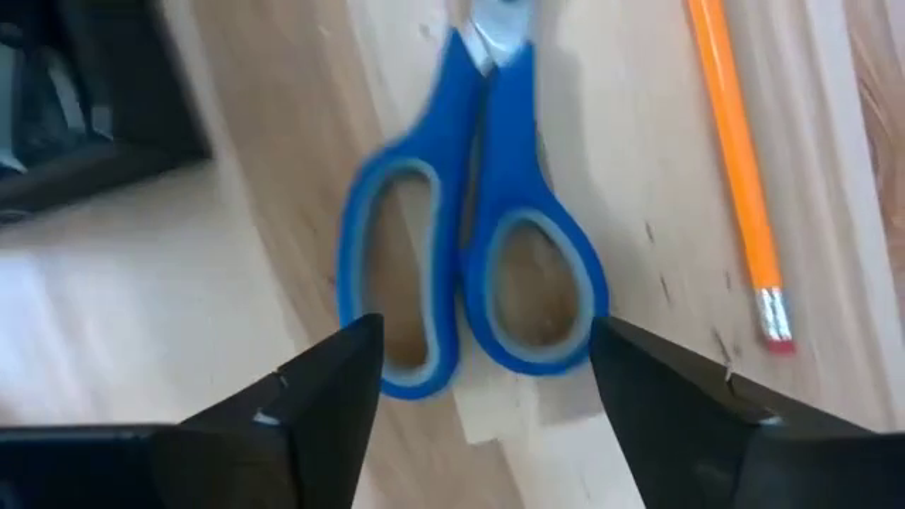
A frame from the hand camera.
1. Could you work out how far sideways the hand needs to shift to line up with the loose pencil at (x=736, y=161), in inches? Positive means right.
2.6
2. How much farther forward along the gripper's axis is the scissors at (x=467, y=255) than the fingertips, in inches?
1.0
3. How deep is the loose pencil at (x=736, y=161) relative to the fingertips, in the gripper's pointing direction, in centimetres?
3.0
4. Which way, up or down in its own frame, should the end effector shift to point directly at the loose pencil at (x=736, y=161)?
up
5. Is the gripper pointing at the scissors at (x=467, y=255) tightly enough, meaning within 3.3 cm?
Yes.
